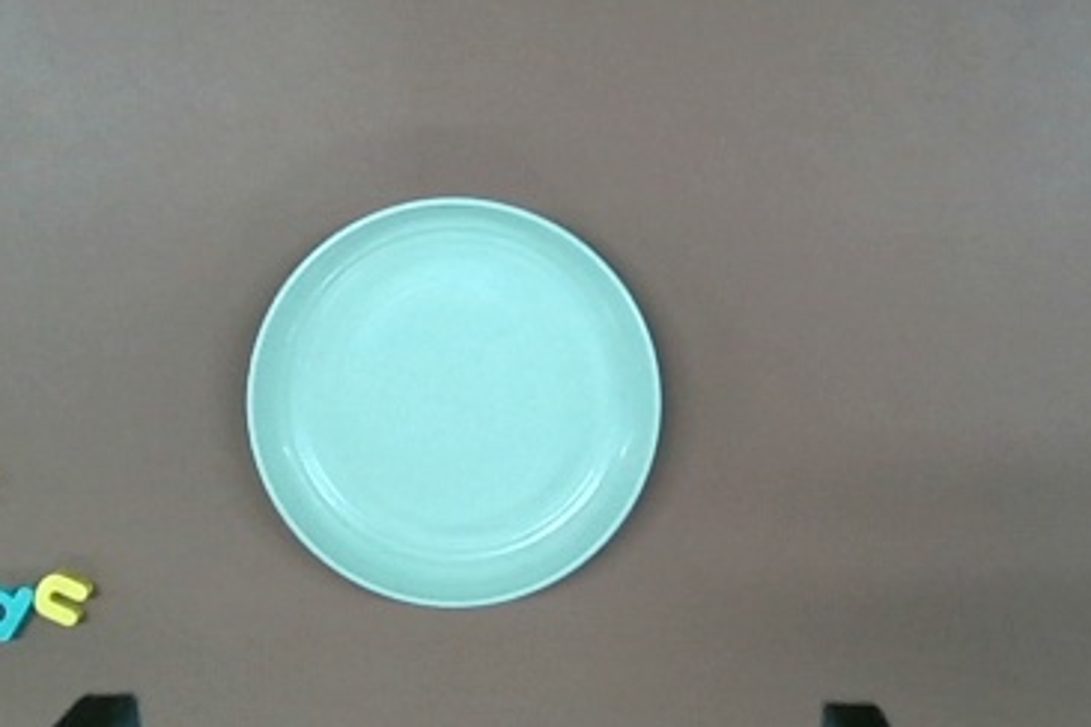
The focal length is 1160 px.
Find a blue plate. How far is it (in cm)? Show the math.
Location: (451, 370)
Edges: (248, 403), (660, 403)
Apparent size = 660 - 248 = 412 px
Actual size ≈ 19.9 cm
Depth = focal length × actual size / apparent size = 1160 × 19.9 / 412 = 56.0 cm
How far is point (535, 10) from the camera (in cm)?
56.6
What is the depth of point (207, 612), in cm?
58.7
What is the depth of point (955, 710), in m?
0.597
